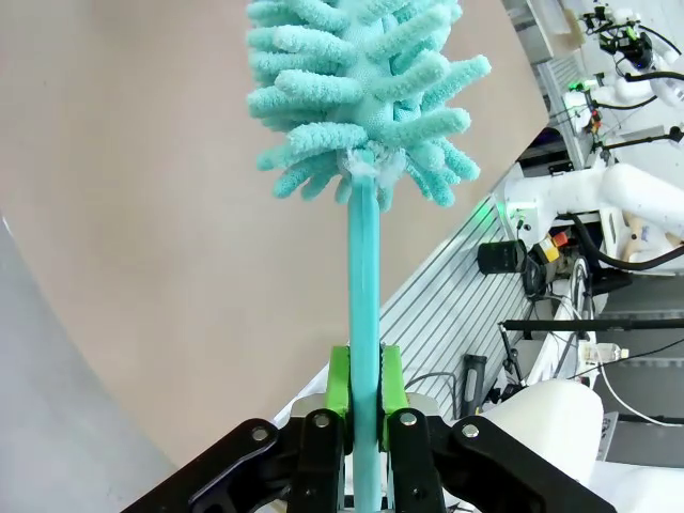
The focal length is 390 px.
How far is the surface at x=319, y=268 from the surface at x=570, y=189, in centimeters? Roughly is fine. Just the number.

79

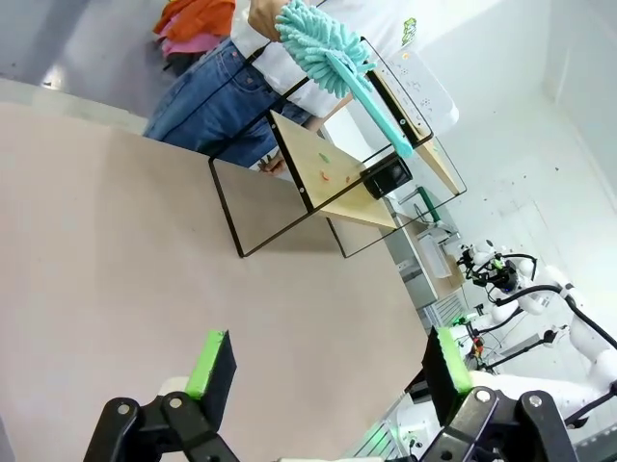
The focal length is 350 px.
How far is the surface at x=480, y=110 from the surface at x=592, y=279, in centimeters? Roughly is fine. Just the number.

211

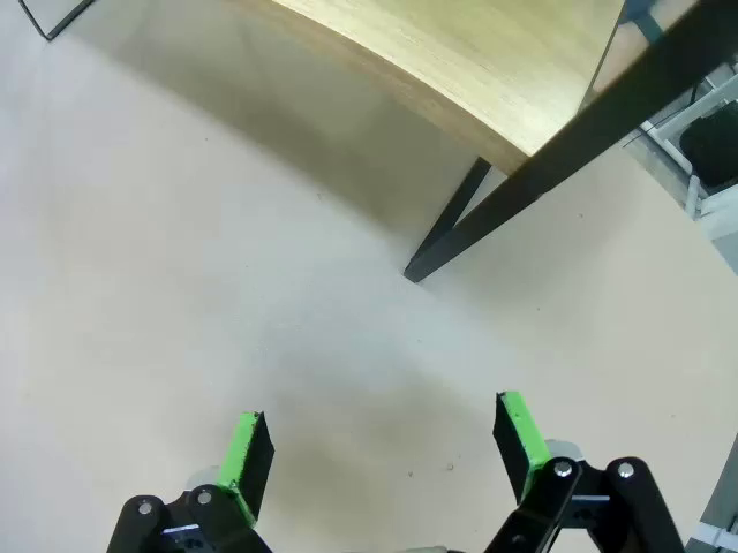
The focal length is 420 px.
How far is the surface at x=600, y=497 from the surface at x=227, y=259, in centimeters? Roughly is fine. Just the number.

23

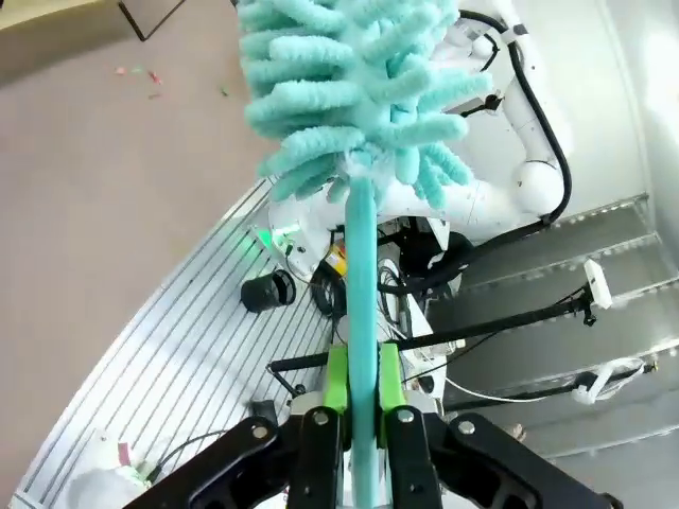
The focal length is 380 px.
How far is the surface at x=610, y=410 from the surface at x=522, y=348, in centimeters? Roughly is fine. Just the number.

96

